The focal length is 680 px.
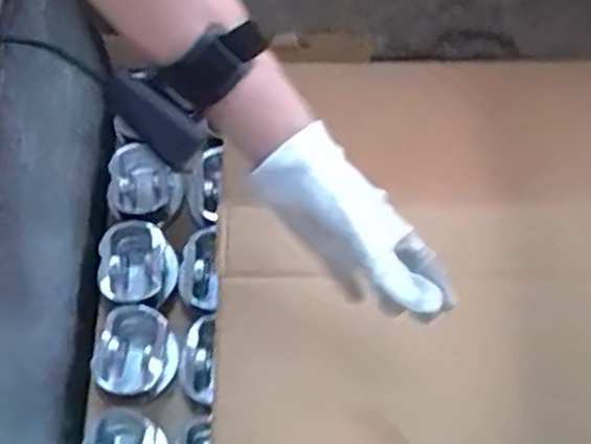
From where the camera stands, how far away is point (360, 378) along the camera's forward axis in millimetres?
719

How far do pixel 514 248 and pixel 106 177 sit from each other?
1.599ft

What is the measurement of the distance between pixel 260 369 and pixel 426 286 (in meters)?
0.36

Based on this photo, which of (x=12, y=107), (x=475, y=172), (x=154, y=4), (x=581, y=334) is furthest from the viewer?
(x=475, y=172)

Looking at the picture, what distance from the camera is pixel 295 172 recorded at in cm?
43.5

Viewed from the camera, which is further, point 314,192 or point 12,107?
point 12,107

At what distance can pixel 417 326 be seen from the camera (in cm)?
73.3

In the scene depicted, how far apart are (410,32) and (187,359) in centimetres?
45.0

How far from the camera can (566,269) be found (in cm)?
75.0

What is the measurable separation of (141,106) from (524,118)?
0.54m

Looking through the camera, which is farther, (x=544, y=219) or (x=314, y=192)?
(x=544, y=219)

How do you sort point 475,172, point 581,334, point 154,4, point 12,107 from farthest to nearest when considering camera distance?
point 475,172, point 581,334, point 12,107, point 154,4

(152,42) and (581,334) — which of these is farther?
(581,334)

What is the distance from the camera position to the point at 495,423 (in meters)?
0.69

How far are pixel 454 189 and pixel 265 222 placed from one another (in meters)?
0.22

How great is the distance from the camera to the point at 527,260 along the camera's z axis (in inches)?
29.68

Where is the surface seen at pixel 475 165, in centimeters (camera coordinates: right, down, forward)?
(20.7, -6.5, 79.7)

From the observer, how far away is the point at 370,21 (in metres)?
0.79

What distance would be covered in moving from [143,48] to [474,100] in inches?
19.73

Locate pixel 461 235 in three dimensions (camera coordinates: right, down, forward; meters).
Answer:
(0.184, 0.014, 0.764)

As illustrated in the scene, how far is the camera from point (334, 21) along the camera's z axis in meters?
0.81

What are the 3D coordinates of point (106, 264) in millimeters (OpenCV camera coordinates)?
(-212, 47, 752)

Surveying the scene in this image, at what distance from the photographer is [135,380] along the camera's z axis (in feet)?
2.39
